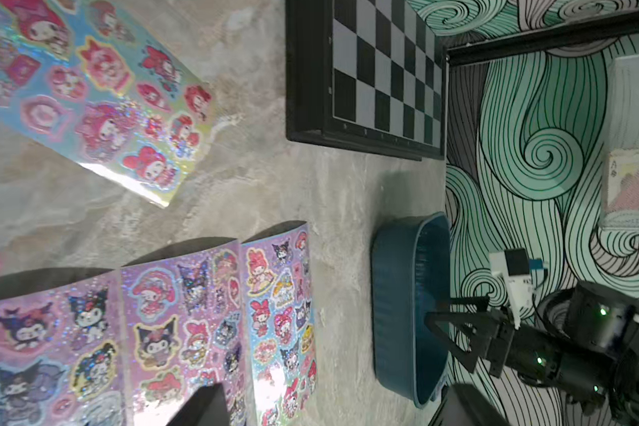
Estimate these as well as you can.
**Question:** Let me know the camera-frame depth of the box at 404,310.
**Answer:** 42.5 centimetres

